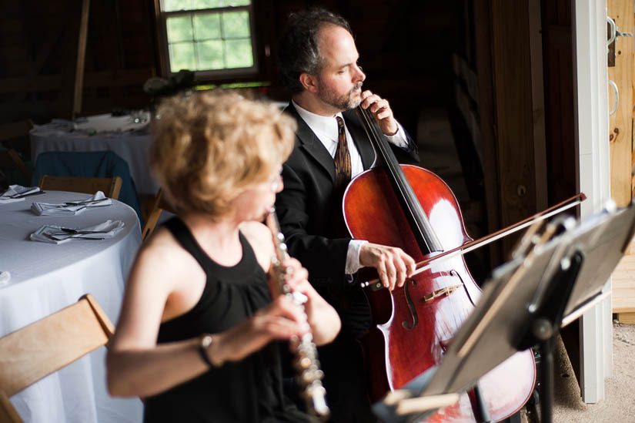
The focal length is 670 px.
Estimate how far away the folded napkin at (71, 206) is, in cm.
268.9
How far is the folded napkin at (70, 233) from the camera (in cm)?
229.7
